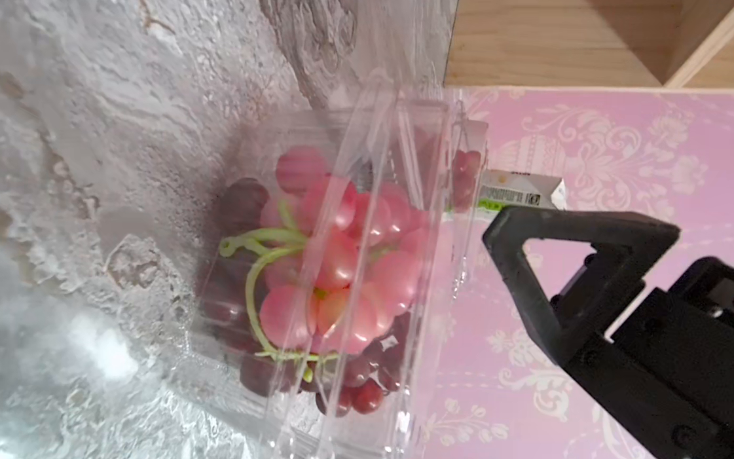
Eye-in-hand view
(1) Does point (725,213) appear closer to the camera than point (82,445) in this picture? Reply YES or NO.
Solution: NO
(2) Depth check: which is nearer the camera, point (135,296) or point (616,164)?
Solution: point (135,296)
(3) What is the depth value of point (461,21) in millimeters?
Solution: roughly 562 millimeters
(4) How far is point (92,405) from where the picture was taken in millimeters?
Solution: roughly 115 millimeters
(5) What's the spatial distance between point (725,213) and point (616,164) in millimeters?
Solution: roughly 142 millimeters
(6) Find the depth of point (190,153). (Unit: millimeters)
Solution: roughly 144 millimeters
